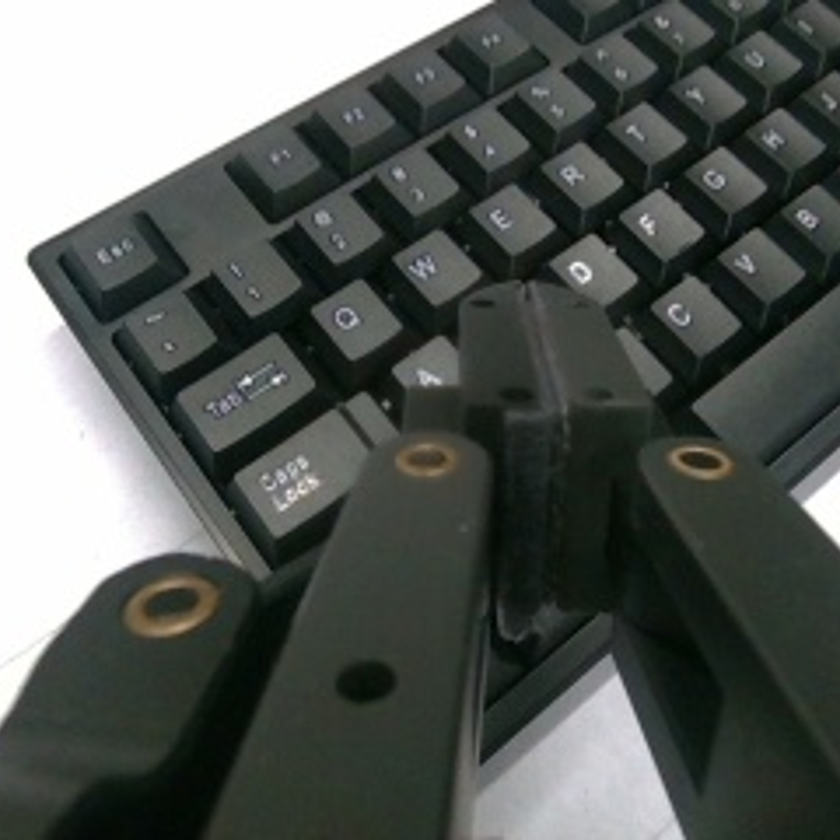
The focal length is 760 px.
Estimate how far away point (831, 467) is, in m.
0.154
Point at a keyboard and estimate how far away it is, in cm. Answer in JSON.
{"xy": [796, 173], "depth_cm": 16.0}
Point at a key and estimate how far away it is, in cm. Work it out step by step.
Pixel: (243, 407)
Edges: (190, 445), (300, 364)
Span in pixels = √((300 - 190)² + (445 - 364)²) = 137 px
Real span ≈ 2.4 cm
Depth = focal length × real span / span in pixels = 760 × 2.4 / 137 = 13.3 cm
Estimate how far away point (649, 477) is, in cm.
6.8
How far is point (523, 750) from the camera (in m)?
0.130
